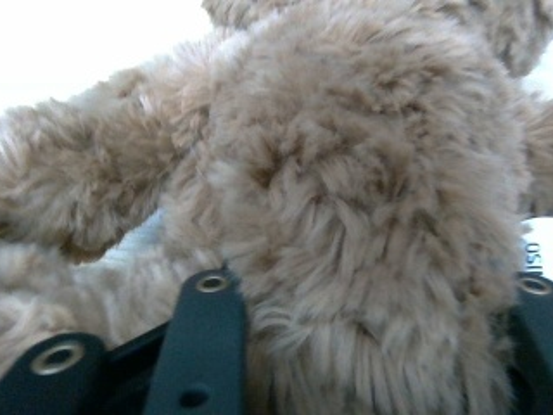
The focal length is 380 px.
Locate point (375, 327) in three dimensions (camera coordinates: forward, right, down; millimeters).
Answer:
(70, 19, 23)

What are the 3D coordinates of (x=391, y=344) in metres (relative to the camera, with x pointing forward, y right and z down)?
(0.068, 0.021, 0.026)

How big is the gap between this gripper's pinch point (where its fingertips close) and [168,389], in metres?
0.068

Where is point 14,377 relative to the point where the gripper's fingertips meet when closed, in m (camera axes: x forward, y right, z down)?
(-0.048, -0.061, 0.020)

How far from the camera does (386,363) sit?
68 mm

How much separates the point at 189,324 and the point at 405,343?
40 millimetres

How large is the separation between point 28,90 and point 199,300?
20.3cm

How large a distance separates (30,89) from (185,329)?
210 mm

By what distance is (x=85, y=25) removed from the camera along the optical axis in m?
0.235

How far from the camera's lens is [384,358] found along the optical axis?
6.8 cm

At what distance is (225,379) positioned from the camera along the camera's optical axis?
57 mm

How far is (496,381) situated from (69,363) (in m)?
0.074

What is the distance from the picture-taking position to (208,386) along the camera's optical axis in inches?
2.21

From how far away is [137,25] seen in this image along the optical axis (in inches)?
9.09

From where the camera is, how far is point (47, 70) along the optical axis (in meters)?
0.224

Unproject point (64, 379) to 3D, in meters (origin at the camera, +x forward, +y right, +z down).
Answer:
(0.062, -0.033, 0.027)

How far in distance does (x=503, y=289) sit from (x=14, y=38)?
0.283 meters

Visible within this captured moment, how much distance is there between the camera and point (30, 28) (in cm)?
23.8

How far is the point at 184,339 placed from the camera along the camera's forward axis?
2.63 inches
